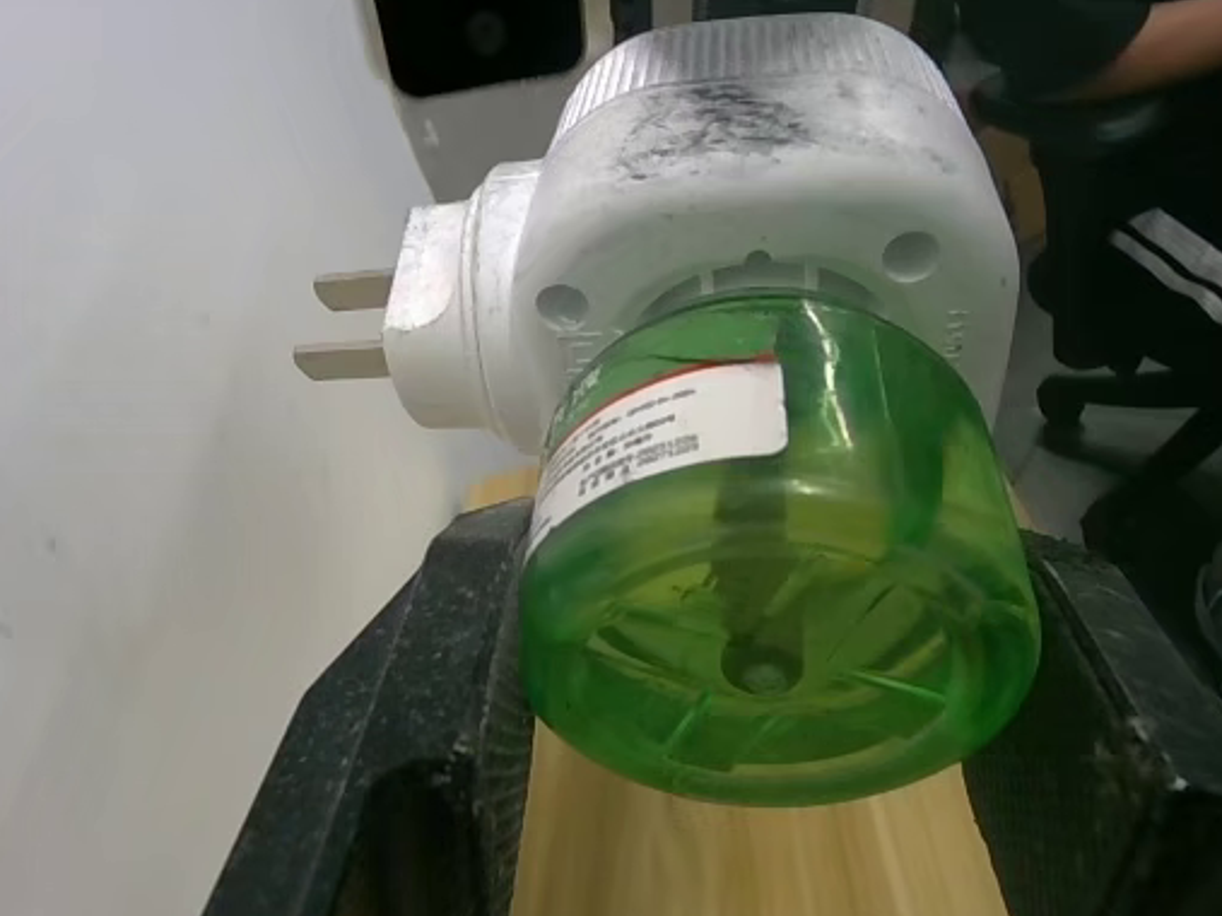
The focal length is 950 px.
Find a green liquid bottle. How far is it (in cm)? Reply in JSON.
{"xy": [782, 611], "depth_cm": 6.9}
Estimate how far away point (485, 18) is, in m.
0.109
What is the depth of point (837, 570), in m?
0.067
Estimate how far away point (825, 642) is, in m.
0.072
